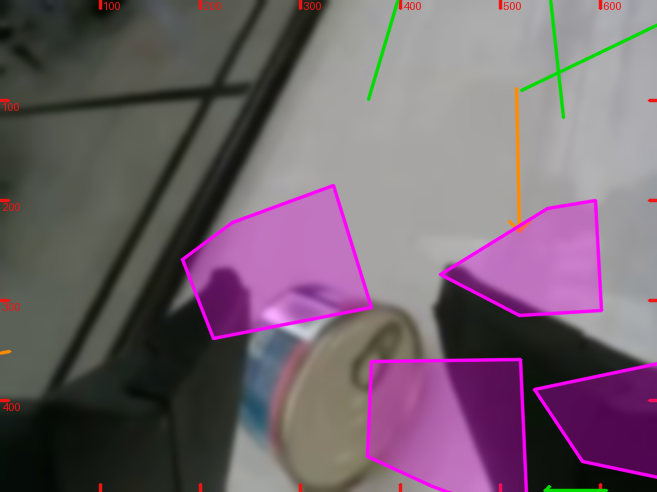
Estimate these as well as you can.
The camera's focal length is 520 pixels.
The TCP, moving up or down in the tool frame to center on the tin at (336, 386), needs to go 92 mm down.
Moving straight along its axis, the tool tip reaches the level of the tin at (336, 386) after 85 mm.
